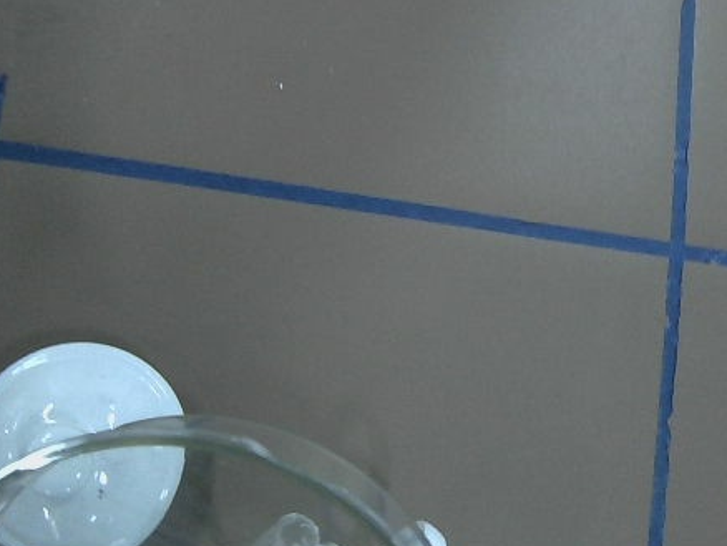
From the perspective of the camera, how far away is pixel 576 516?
0.44 m

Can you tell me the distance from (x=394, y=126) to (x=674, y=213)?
0.18m

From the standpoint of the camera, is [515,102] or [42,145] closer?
[42,145]

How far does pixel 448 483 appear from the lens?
43.0cm

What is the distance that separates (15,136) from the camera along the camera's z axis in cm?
42.6

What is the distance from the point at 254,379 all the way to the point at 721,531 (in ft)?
0.95

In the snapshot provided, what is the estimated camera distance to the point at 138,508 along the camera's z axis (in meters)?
0.40

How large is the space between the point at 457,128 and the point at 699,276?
175 mm

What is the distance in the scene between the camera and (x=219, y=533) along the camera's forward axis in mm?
408

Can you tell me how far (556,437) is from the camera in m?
0.44

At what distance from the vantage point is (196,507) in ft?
1.34

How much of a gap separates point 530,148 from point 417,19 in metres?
0.10

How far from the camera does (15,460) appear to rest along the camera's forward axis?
0.39 m

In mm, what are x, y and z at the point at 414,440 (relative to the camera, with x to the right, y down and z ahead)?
(28, 94, 431)

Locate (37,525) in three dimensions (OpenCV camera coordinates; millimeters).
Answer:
(-159, 124, 388)

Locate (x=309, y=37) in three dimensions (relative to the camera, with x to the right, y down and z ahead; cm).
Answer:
(-3.1, -13.6, 45.0)

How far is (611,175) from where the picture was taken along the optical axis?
0.46 meters

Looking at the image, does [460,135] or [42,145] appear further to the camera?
[460,135]

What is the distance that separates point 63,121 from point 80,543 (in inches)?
8.67

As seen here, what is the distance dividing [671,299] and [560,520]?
0.15m
